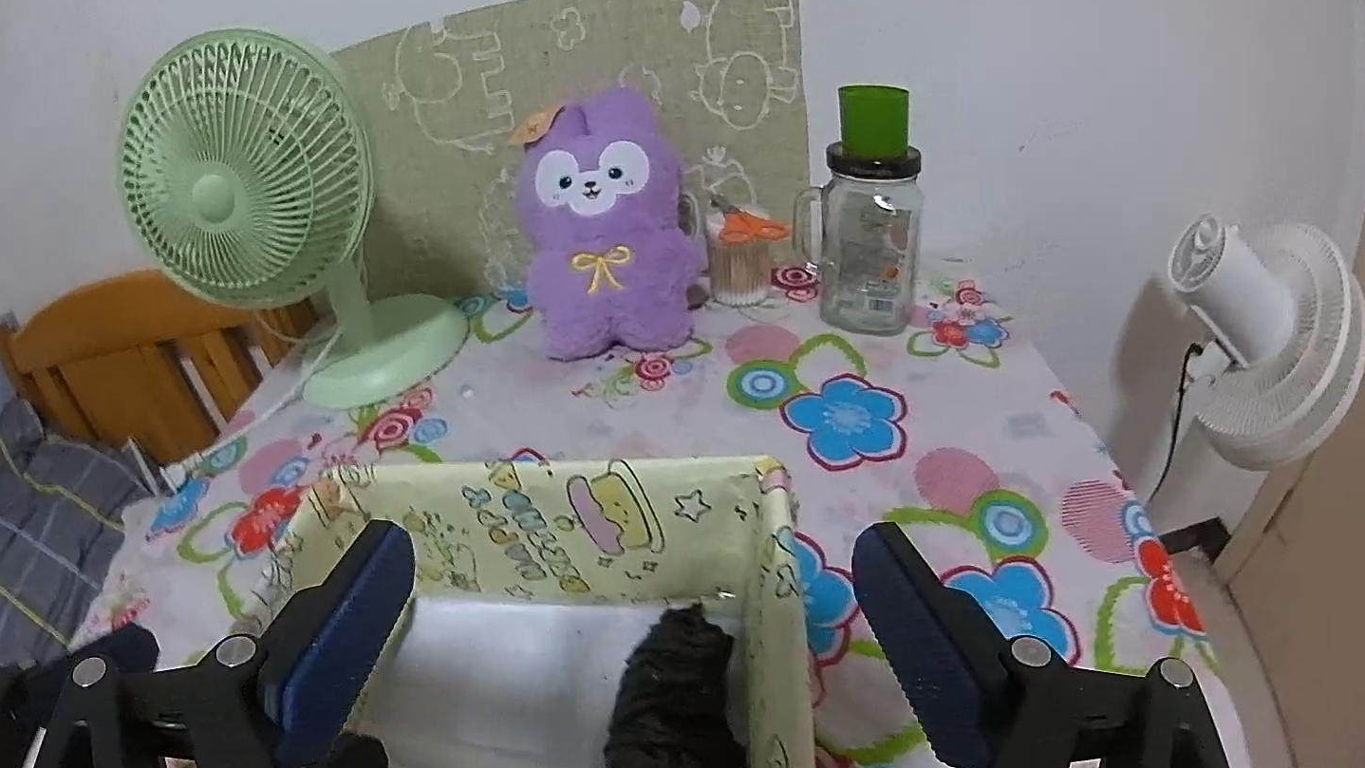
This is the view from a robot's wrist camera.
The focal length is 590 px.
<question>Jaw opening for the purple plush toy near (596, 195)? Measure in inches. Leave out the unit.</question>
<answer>4.7</answer>
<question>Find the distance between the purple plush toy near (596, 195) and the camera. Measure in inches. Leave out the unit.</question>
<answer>16.9</answer>
